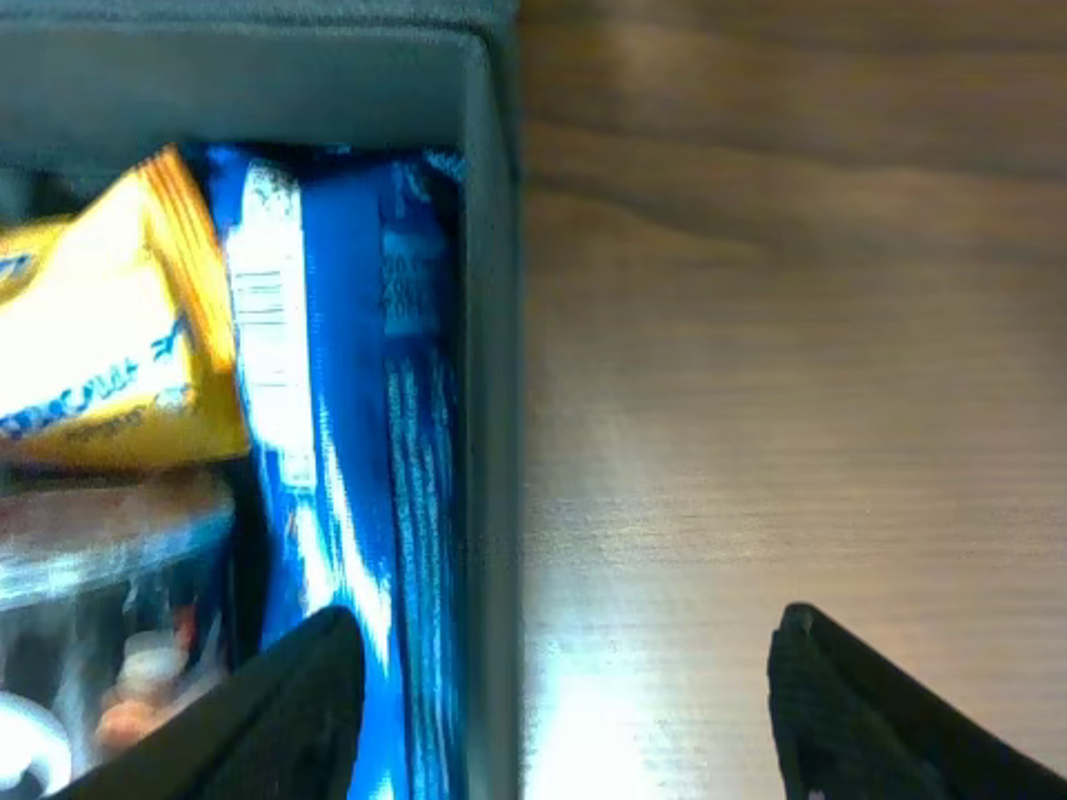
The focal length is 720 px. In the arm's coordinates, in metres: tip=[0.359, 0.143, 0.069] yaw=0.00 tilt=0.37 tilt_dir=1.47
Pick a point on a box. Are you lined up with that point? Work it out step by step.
Box: at (23, 92)
Where the gripper would land: (546, 523)
Gap right in the image ≈ -0.095 m
Gap up in the image ≈ 0.086 m
Image right, in the arm's axes = (cos(yaw), sin(yaw)) = (cos(0.00), sin(0.00)) = (1.000, 0.000)
Image up, in the arm's axes = (-sin(yaw), cos(yaw)) = (0.000, 1.000)
Move = gap right × image right + gap up × image up = -0.095 × (1.000, 0.000) + 0.086 × (0.000, 1.000) = (-0.095, 0.086) m
Goal = tip + move = (0.359, 0.143) + (-0.095, 0.086) = (0.264, 0.229) m
Distance to move = √((-0.095)² + 0.086²) = 0.128 m
Lined up (within 0.02 m)? 0.128 ≥ 0.02, so no
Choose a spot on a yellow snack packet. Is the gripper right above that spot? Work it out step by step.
Yellow snack packet: at (58, 325)
Where the gripper would land: (546, 523)
Gap right in the image ≈ -0.085 m
Gap up in the image ≈ 0.044 m
Image right, in the arm's axes = (cos(yaw), sin(yaw)) = (cos(0.00), sin(0.00)) = (1.000, 0.000)
Image up, in the arm's axes = (-sin(yaw), cos(yaw)) = (0.000, 1.000)
Move = gap right × image right + gap up × image up = -0.085 × (1.000, 0.000) + 0.044 × (0.000, 1.000) = (-0.085, 0.044) m
Goal = tip + move = (0.359, 0.143) + (-0.085, 0.044) = (0.274, 0.187) m
Distance to move = √((-0.085)² + 0.044²) = 0.096 m
Lined up (within 0.02 m)? 0.096 ≥ 0.02, so no
